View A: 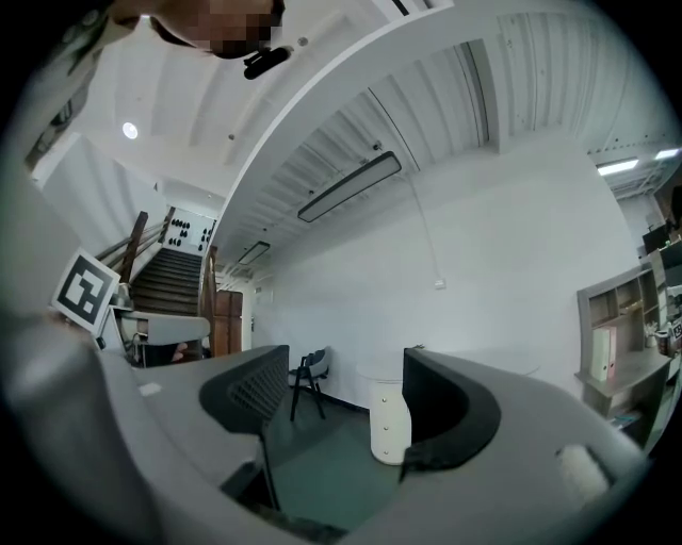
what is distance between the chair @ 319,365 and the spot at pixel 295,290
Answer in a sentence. A string stretched from the chair @ 319,365 to the spot at pixel 295,290 would measure 134 centimeters.
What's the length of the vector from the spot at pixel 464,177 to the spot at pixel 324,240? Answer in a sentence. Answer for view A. From the spot at pixel 464,177 to the spot at pixel 324,240 it is 185 centimeters.
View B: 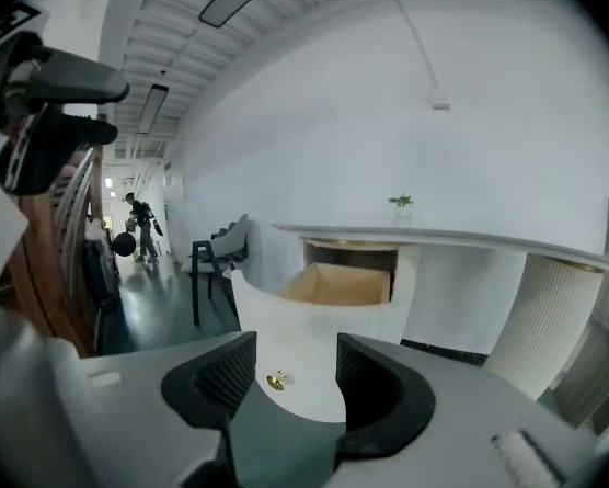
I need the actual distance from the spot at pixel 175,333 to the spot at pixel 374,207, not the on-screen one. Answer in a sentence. The spot at pixel 175,333 and the spot at pixel 374,207 are 151 centimeters apart.
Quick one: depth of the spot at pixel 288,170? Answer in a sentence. The estimated depth of the spot at pixel 288,170 from the camera is 103 centimeters.
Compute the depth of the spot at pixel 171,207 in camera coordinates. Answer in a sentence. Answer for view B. The depth at the spot at pixel 171,207 is 246 centimeters.
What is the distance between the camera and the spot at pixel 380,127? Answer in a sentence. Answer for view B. The camera's distance to the spot at pixel 380,127 comes out to 69 centimeters.
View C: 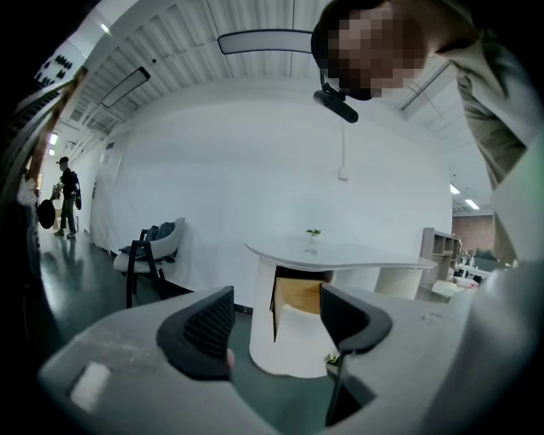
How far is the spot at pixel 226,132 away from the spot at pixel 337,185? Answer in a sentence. The segment joining the spot at pixel 226,132 and the spot at pixel 337,185 has a length of 109 centimeters.
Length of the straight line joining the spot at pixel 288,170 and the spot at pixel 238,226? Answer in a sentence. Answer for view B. The segment joining the spot at pixel 288,170 and the spot at pixel 238,226 has a length of 52 centimeters.
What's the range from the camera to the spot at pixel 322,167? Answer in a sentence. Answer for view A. The distance between the lens and the spot at pixel 322,167 is 145 centimeters.
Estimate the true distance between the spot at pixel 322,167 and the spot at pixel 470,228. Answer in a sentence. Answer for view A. The direct distance between the spot at pixel 322,167 and the spot at pixel 470,228 works out to 148 centimeters.
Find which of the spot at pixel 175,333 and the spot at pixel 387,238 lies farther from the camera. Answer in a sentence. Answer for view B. Depth comparison of the spot at pixel 175,333 and the spot at pixel 387,238: the farther is the spot at pixel 175,333.
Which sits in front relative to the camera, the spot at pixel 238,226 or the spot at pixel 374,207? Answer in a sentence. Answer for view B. For the spot at pixel 238,226 versus the spot at pixel 374,207, closer to the camera is the spot at pixel 374,207.
